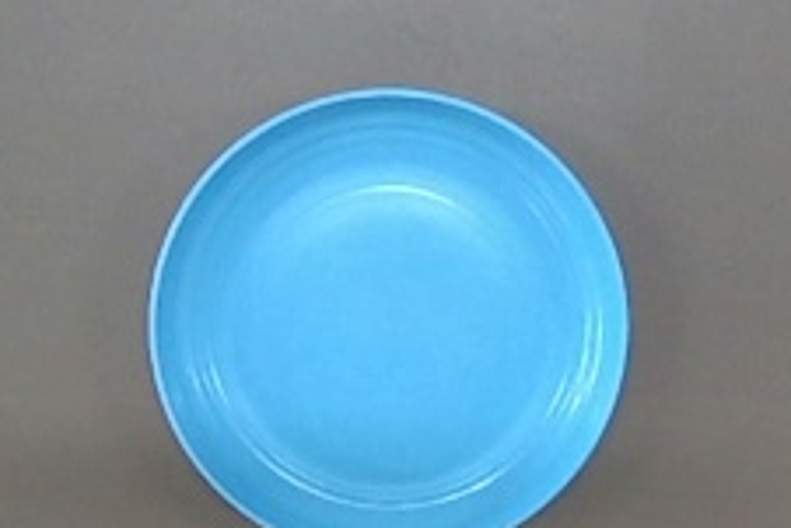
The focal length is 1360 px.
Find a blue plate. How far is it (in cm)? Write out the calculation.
Location: (386, 295)
Edges: (152, 325), (628, 325)
Apparent span = 628 - 152 = 476 px
Physical span ≈ 19.5 cm
Distance from the camera = focal length · physical span / apparent span = 1360 · 19.5 / 476 = 55.7 cm
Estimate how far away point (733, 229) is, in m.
0.578
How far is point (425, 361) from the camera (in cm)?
57.7
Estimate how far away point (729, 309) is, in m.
0.584
